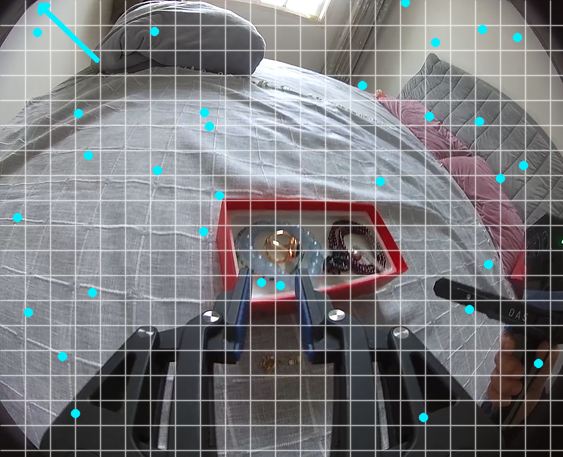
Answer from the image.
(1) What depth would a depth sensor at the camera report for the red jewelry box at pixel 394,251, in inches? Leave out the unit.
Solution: 8.2
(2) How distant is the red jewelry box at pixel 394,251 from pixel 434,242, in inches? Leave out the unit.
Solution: 8.8
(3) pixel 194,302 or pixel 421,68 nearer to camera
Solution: pixel 194,302
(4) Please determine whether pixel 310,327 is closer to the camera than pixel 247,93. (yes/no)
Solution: yes
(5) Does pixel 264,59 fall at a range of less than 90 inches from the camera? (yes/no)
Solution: yes
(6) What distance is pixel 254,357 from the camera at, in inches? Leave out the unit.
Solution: 6.1
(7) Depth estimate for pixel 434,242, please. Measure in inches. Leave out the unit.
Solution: 13.3
